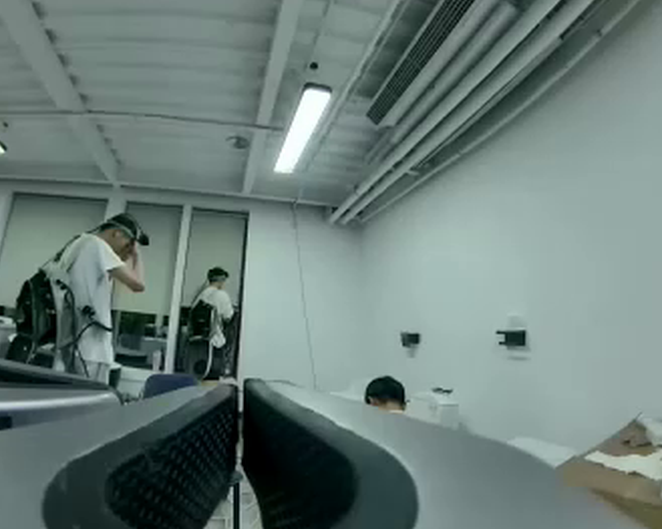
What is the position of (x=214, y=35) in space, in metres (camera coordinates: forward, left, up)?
(1.708, 0.735, 1.629)

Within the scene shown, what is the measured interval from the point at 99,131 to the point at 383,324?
4.00 meters

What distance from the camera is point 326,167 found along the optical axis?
12.133 feet

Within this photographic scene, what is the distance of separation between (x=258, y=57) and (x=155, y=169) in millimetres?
2360

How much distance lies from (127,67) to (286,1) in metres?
1.47

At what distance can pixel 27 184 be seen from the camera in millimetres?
2940

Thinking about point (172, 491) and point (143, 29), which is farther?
point (143, 29)

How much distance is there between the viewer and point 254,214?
413.3 cm

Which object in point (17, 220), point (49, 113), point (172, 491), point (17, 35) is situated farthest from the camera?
point (17, 220)

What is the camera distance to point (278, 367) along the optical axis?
3864 mm

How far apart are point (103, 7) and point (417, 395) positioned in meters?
3.79

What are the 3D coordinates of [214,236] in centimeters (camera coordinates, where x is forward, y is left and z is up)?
(397.2, 158.0, 37.6)

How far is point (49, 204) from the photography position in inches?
121.93

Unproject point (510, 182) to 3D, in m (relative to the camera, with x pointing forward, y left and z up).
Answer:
(2.223, -1.361, 0.577)

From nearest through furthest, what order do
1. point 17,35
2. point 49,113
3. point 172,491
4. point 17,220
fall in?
point 172,491, point 17,35, point 49,113, point 17,220

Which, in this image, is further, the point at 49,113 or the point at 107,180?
the point at 107,180

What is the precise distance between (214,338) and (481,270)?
106.60 inches

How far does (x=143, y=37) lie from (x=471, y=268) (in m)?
3.13

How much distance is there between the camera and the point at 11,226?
2828 millimetres

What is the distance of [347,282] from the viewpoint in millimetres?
4359

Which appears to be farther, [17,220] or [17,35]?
[17,220]

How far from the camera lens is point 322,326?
4139 millimetres

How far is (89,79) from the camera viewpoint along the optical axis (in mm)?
1803
